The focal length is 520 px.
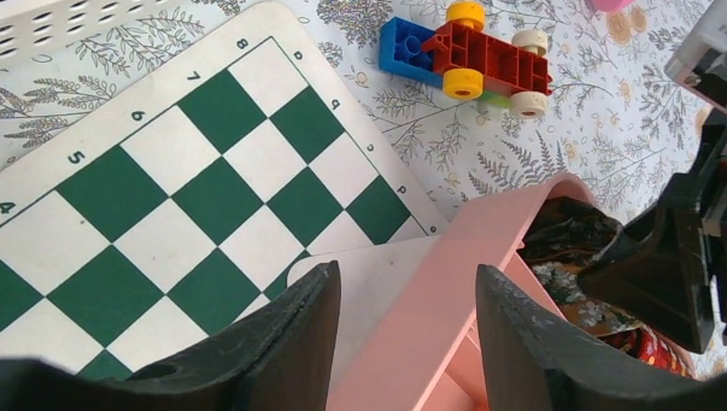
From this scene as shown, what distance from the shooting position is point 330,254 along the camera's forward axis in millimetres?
333

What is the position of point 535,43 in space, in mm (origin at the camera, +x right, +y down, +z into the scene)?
(129, -120, 376)

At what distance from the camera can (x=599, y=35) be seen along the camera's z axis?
494 mm

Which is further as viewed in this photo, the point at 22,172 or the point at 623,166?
the point at 623,166

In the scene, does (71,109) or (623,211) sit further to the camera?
(623,211)

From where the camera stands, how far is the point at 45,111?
0.882 feet

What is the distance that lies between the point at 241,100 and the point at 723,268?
0.268 metres

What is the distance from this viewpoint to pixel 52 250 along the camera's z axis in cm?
26.4

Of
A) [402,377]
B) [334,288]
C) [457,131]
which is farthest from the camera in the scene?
[457,131]

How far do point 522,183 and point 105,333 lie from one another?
31.3 centimetres

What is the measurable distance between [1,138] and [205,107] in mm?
95

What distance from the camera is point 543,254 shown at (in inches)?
12.28

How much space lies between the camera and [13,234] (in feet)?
0.843

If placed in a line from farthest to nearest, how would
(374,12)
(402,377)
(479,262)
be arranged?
(374,12) > (479,262) > (402,377)

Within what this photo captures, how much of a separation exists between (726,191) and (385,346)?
0.189 meters

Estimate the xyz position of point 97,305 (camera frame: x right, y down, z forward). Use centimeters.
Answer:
(-13.1, 5.0, 27.0)

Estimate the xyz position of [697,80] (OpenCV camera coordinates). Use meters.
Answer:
(0.127, -0.048, 0.185)

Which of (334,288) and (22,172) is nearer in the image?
(334,288)

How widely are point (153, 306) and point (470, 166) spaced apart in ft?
0.786

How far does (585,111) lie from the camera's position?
1.545 ft

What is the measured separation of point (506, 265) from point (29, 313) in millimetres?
245

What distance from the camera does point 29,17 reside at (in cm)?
21.3

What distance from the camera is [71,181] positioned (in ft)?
0.884
